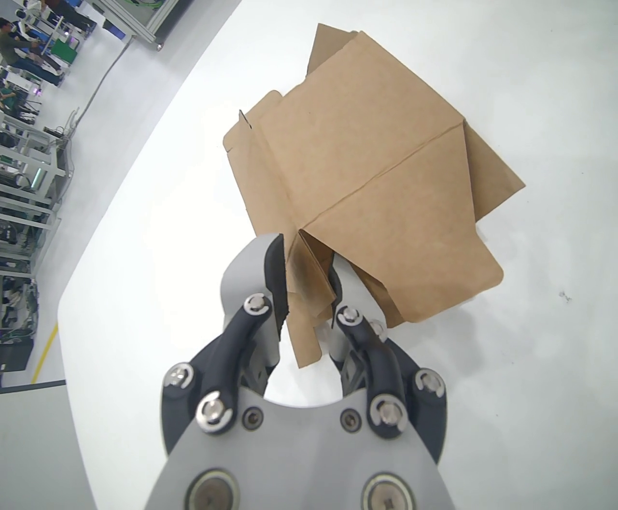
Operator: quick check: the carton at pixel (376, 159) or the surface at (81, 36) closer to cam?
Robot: The carton at pixel (376, 159)
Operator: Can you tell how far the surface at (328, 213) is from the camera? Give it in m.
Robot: 0.103 m
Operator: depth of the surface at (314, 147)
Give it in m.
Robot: 0.112 m
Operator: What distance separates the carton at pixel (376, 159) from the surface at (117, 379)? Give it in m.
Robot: 0.358 m
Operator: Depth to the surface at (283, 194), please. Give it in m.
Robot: 0.117 m
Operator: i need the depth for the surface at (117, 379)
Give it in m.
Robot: 0.265 m
